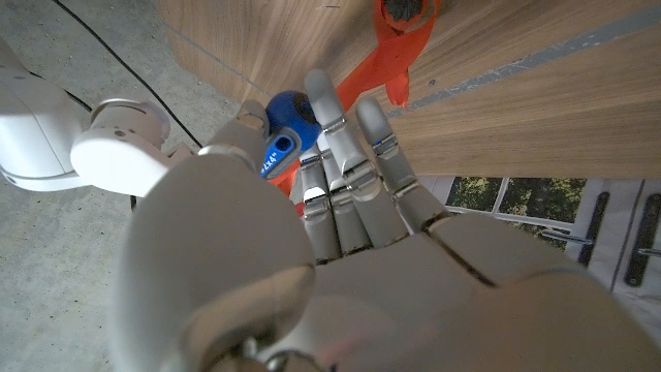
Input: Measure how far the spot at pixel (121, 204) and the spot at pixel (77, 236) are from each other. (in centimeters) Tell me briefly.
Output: Approximately 13.0 centimetres.
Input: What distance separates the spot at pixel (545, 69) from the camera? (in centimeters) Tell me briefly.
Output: Roughly 25.0 centimetres.
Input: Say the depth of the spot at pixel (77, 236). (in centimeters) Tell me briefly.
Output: Close to 66.5 centimetres.
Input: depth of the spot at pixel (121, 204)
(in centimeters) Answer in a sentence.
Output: Its depth is about 70.0 centimetres.
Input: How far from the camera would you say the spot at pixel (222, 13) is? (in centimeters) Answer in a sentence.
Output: It's roughly 40.8 centimetres from the lens.
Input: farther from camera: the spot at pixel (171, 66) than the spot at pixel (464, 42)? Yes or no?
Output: Yes
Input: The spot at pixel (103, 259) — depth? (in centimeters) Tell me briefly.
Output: Somewhere near 69.3 centimetres.
